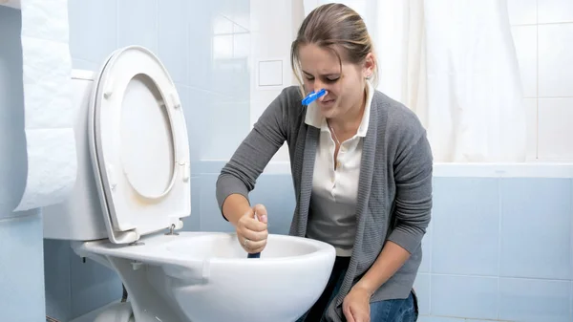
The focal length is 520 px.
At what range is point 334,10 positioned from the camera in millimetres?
1065

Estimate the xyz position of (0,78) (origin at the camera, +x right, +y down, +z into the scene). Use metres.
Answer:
(-0.36, -0.10, 0.66)

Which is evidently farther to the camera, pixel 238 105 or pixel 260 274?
pixel 238 105

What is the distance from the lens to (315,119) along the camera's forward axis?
1.16 meters

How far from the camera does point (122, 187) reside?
0.97m

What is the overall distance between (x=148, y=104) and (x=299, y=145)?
0.34 m

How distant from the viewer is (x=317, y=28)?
3.37ft

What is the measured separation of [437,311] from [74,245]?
1.03 meters

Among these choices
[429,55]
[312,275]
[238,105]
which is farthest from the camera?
[238,105]

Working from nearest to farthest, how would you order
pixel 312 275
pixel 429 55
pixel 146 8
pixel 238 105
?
pixel 312 275 < pixel 146 8 < pixel 429 55 < pixel 238 105

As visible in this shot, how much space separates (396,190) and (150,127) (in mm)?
552

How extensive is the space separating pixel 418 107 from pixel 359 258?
0.85 meters

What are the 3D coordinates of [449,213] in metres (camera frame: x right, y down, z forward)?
(0.47, 0.15, 1.49)

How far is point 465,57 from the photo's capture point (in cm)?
162

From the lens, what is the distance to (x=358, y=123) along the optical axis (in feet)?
3.82

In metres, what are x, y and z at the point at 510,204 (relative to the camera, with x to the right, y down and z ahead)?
(0.62, 0.12, 1.45)

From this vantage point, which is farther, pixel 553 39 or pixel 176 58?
pixel 553 39

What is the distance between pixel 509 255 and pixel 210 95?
3.44 feet

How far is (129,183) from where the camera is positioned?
3.24 ft

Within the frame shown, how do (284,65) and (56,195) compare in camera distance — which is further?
(284,65)

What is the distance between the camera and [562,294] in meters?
1.42

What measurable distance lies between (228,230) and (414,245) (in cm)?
78

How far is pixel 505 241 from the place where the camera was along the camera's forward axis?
1447mm
